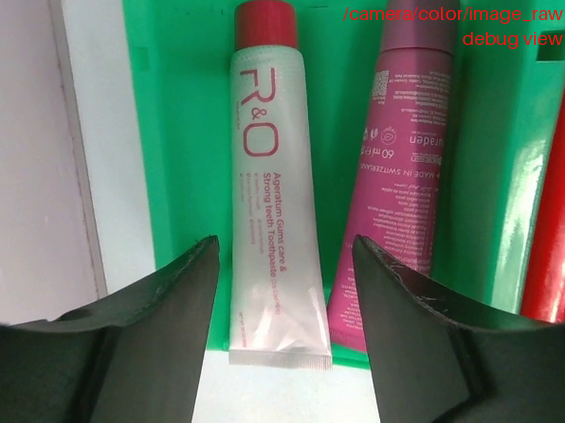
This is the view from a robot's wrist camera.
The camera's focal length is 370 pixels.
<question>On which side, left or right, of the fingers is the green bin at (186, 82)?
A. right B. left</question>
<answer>B. left</answer>
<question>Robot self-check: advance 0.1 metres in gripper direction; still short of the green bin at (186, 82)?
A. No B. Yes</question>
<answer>A. No</answer>
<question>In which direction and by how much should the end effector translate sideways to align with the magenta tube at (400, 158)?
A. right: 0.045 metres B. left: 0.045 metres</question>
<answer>A. right: 0.045 metres</answer>
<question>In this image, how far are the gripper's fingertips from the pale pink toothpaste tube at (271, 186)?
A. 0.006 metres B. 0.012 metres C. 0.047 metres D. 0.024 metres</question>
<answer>D. 0.024 metres</answer>
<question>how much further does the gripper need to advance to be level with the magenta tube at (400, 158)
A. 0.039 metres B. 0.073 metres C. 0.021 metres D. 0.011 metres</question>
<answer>C. 0.021 metres</answer>
